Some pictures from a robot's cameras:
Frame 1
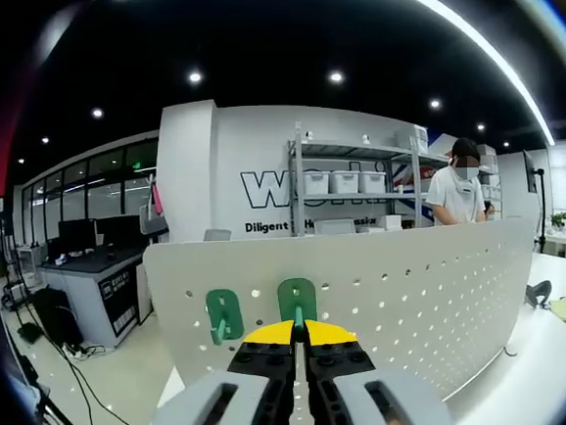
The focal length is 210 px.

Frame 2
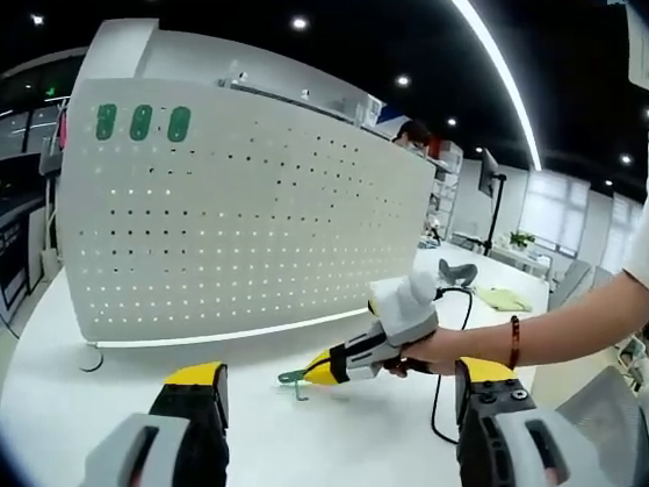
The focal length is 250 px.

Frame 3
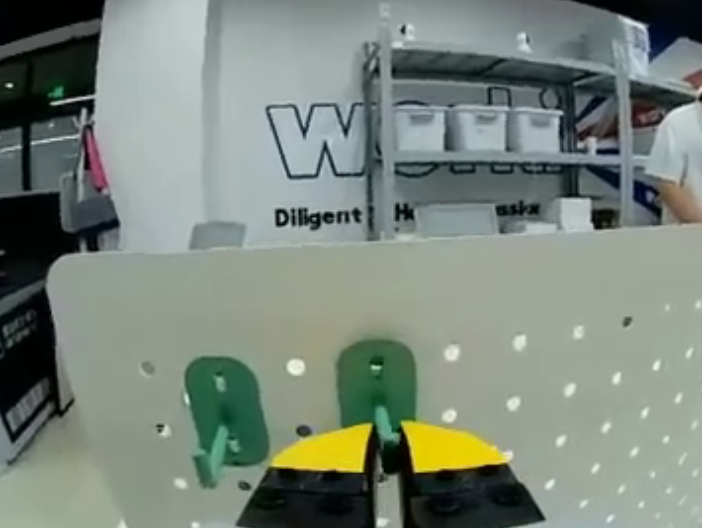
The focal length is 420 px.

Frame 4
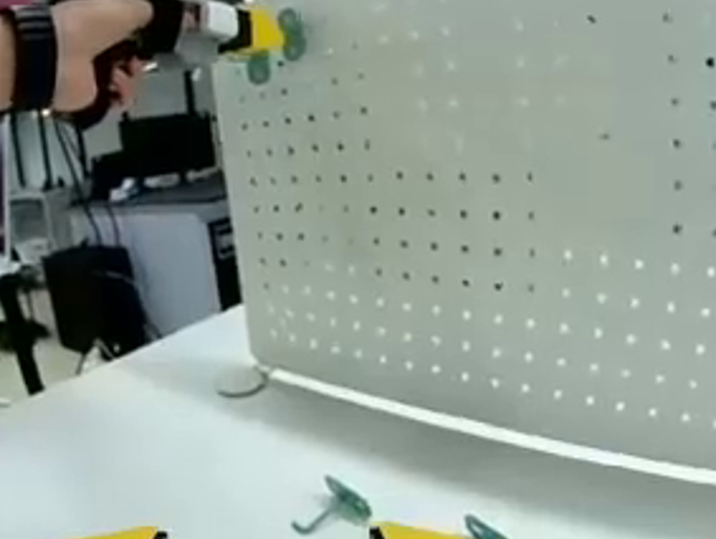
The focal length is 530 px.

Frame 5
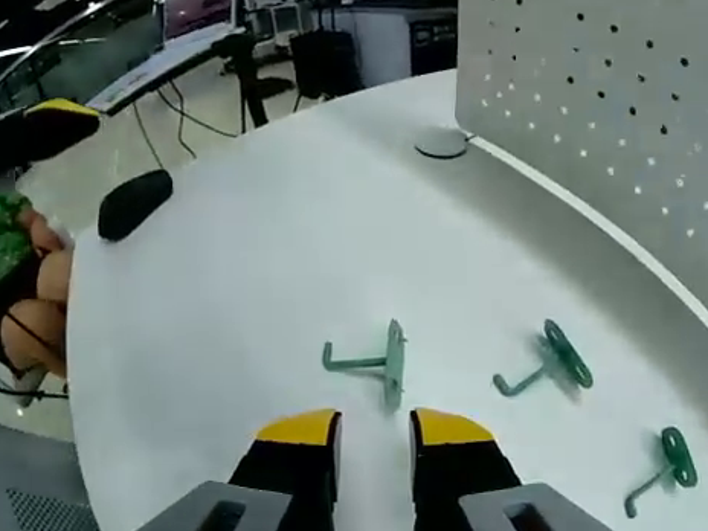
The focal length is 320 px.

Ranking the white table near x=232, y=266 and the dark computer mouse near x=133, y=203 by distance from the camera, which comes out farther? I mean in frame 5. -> the dark computer mouse
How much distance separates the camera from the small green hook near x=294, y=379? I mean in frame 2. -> 11.4 inches
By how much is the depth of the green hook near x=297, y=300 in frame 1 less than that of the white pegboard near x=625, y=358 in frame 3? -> 0.9 inches
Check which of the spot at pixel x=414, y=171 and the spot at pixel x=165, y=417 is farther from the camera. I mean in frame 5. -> the spot at pixel x=414, y=171
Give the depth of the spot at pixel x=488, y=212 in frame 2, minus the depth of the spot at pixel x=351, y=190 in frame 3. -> 70.2 inches
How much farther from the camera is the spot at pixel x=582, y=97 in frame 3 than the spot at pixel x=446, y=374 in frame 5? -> 93.4 inches
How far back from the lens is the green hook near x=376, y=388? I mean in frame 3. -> 5.1 inches
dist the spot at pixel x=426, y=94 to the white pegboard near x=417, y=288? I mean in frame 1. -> 136.0 inches
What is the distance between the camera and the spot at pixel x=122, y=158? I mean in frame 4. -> 108.3 inches
